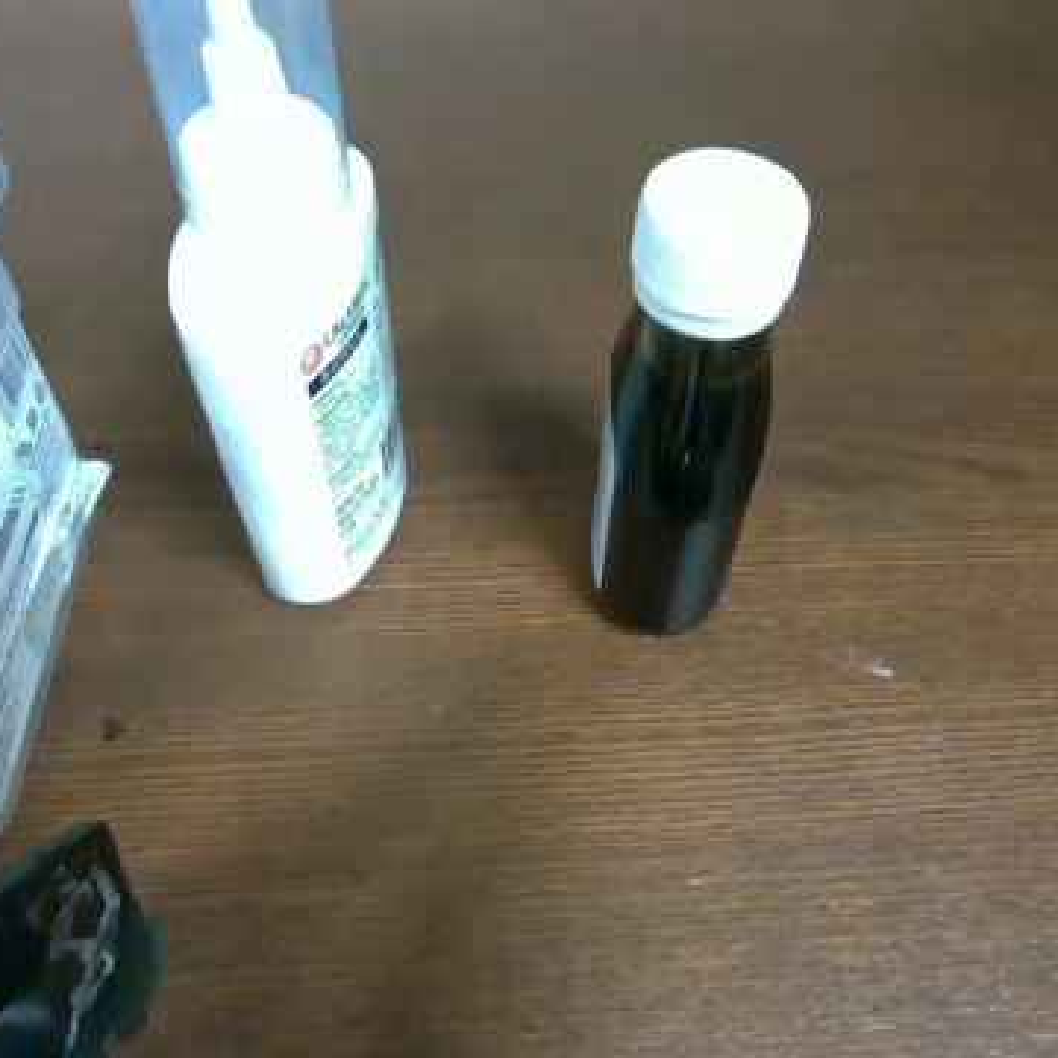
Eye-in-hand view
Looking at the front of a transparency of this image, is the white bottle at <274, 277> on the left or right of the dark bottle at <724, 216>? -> left
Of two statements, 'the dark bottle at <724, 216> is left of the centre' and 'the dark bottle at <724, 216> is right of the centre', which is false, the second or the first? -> the first
